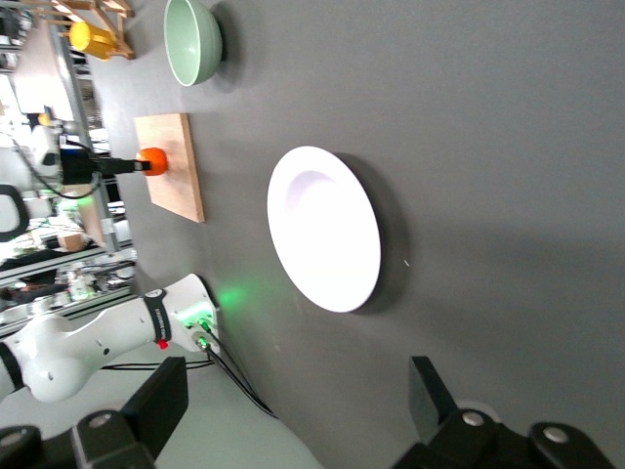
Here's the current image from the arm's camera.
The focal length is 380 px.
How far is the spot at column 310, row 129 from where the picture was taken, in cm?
That's 49.8 cm.

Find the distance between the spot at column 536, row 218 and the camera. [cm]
I'd estimate 31.1 cm.

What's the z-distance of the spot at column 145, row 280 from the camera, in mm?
Roughly 1455 mm.

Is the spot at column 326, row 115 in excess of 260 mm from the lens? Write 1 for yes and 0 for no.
1

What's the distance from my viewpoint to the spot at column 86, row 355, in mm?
The spot at column 86, row 355 sits about 770 mm away.

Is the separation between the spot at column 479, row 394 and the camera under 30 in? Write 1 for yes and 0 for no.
1

